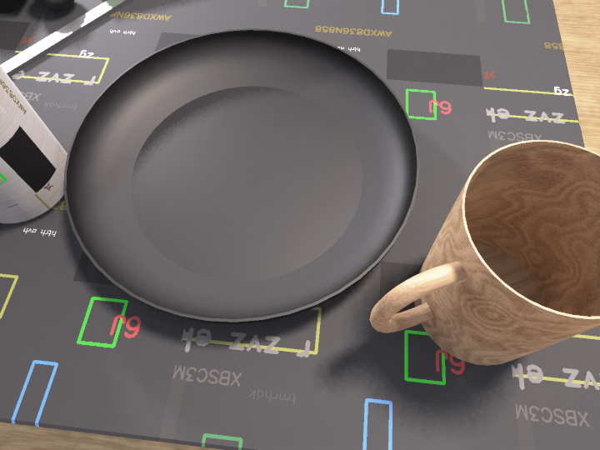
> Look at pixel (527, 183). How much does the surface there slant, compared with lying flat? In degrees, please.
89
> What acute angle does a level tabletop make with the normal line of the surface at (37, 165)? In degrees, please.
0
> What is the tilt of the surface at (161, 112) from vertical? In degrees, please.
72
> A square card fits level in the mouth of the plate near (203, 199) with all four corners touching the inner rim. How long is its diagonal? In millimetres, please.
243
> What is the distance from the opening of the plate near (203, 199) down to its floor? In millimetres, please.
29
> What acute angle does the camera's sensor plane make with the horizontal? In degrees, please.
27
